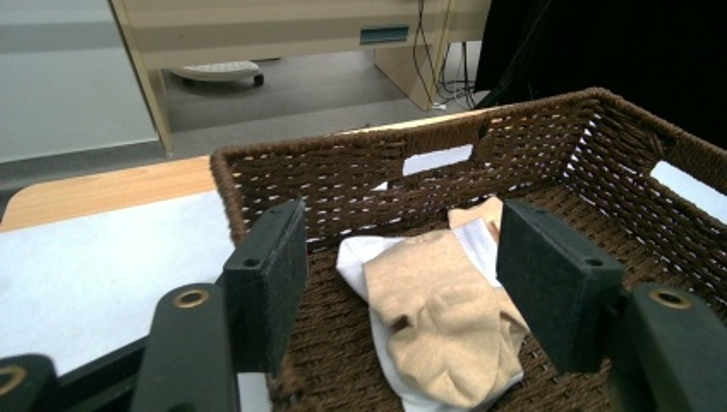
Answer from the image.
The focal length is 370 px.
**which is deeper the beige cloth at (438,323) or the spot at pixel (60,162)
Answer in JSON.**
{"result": "spot at pixel (60,162)"}

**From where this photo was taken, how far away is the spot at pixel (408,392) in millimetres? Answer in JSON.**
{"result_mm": 242}

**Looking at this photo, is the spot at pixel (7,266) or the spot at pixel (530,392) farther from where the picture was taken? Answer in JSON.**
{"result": "spot at pixel (7,266)"}

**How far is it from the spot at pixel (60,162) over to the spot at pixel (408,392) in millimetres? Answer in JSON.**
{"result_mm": 1579}

